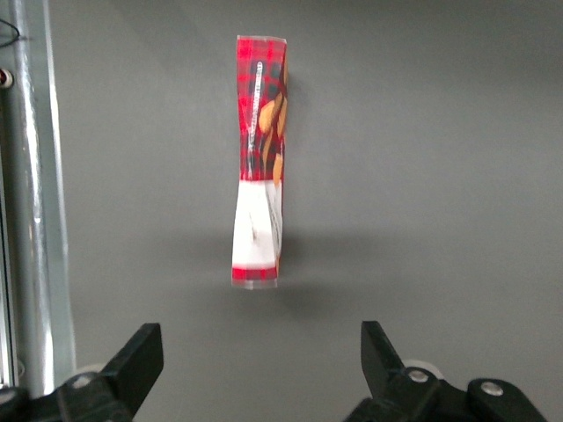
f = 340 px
Work out how far the point at (504, 90) is from the camera's viewpoint. Report lengths in cm. No need to be exact. Don't use digits. Thirty-nine centimetres.
Work out how far the point at (496, 153) is from the camera's viewpoint. Report lengths in cm. No need to be exact. Don't use digits. Forty centimetres.
Looking at this photo, what's the depth of the point at (524, 349) (cm)? No need to be exact. Don't use digits. Forty-three centimetres.
Quick one: depth of the point at (198, 289) (cm)? No need to be exact. Don't use digits. Forty-one centimetres.
Calculate the distance from the point at (504, 90) to the point at (105, 219). Report lengths in cm. No need to be exact. Don't use digits. Forty-nine centimetres.
What's the camera's distance to the point at (62, 52) (cm)? No need to be exact. Don't use digits. Thirty-eight centimetres.
